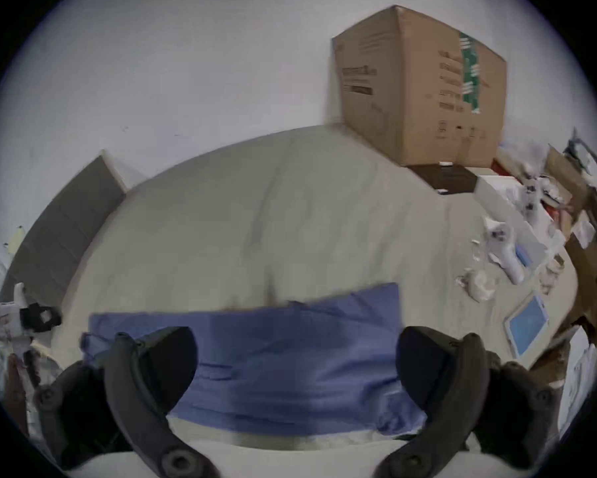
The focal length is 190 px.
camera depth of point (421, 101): 35.2 cm
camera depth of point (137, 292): 32.3 cm
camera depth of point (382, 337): 20.6 cm
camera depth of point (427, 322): 20.9 cm
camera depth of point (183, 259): 36.8 cm
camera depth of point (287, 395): 17.5 cm
